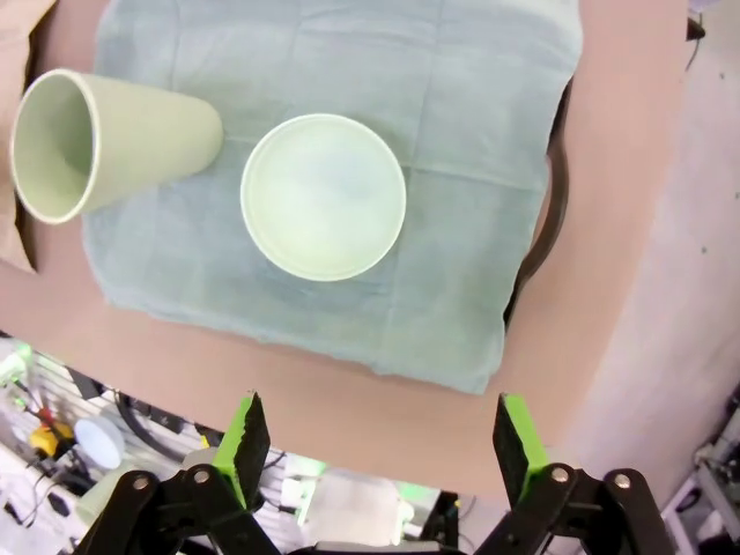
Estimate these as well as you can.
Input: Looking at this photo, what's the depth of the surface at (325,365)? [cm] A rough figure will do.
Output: ~38 cm
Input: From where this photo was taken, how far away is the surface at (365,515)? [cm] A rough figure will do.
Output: ~53 cm
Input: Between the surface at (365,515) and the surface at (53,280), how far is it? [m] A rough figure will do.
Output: ~0.52 m
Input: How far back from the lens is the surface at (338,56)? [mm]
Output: ~287 mm
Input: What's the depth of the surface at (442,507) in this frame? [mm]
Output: ~1346 mm
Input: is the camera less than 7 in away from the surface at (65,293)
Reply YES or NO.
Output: NO
